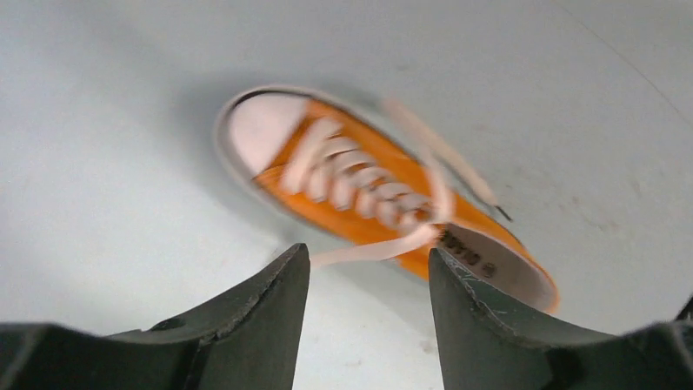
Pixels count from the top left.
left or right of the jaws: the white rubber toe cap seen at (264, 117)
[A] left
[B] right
[A] left
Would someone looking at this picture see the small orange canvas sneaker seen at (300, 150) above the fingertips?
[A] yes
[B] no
[A] yes
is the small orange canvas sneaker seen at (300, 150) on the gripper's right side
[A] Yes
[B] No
[B] No
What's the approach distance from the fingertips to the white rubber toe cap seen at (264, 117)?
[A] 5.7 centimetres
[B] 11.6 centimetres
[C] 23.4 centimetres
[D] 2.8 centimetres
[B] 11.6 centimetres
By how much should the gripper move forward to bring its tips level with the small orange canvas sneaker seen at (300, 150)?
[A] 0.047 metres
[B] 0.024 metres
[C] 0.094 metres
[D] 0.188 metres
[C] 0.094 metres
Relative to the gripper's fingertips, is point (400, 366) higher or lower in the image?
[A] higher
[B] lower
[B] lower
